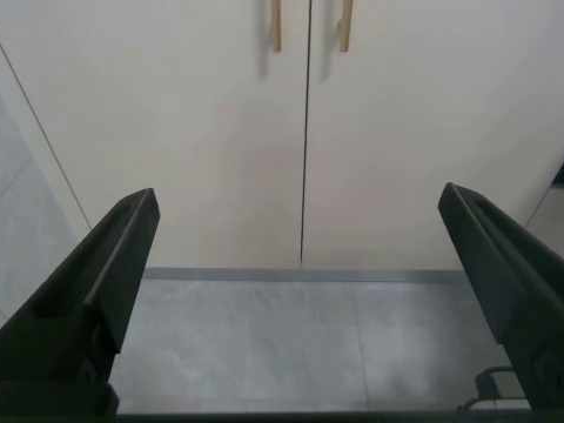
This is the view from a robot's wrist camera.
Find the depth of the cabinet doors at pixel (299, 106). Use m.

0.537 metres.

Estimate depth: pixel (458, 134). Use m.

0.568 metres.

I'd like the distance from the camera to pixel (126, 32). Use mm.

467 millimetres.

